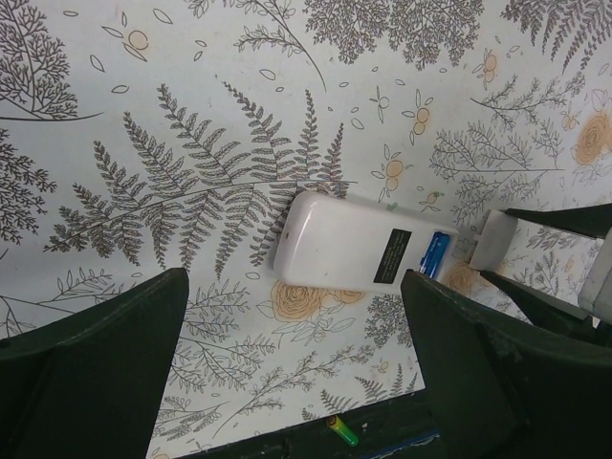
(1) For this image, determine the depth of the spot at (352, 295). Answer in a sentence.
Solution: I'd estimate 25.9 centimeters.
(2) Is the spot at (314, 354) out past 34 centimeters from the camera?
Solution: no
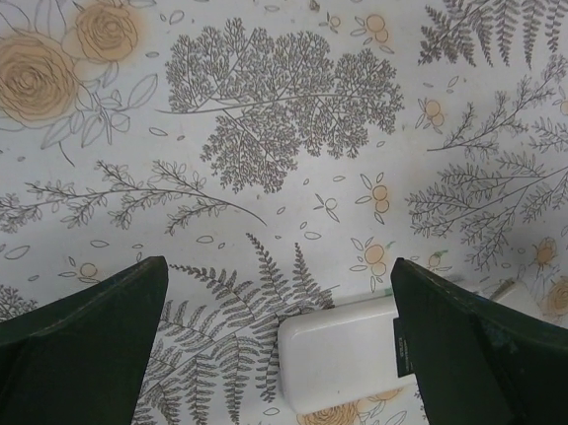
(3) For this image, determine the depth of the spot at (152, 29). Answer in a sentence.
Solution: I'd estimate 18.9 centimeters.
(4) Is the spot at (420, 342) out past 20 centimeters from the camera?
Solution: no
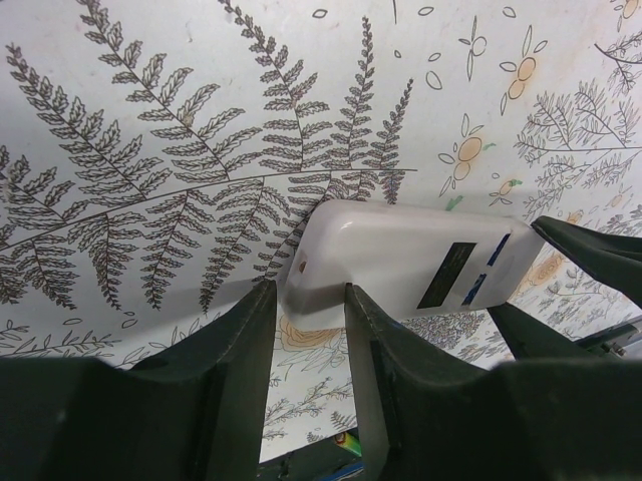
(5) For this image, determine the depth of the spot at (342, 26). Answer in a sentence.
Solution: I'd estimate 11.2 centimeters.
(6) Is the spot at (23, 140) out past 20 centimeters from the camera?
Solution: no
